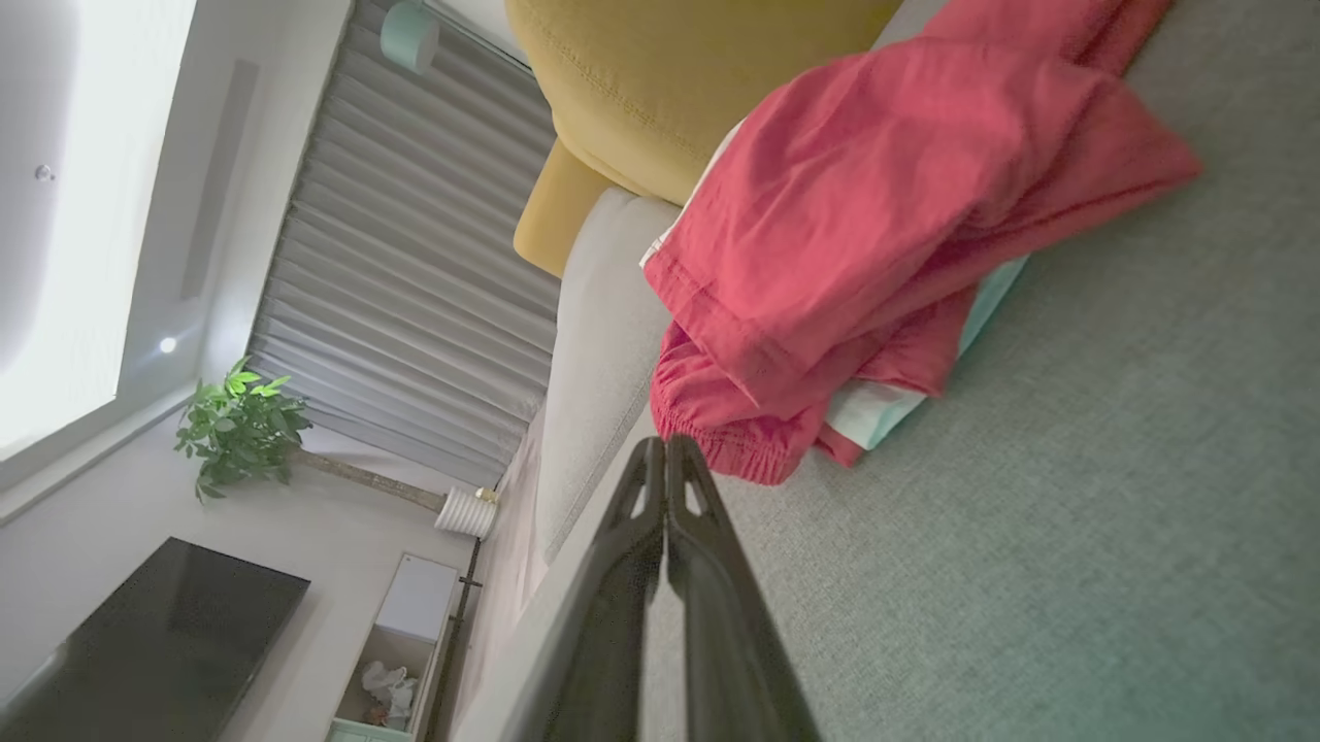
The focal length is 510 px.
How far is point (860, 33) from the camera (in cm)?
46.0
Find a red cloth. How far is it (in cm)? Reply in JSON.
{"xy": [951, 147], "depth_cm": 14.6}
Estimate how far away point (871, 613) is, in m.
0.162
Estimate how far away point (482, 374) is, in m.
3.948
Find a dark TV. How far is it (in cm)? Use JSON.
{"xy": [144, 678], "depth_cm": 194.6}
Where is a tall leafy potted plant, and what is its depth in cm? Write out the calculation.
Pixel: (240, 424)
Edge pixels: (228, 373), (252, 477)
Apparent size = sqrt((252 - 228)^2 + (477 - 373)^2) = 107 px
Real size: about 67.0 cm
Distance from the camera = focal length * real size / apparent size = 510 * 67.0 / 107 = 319.3 cm
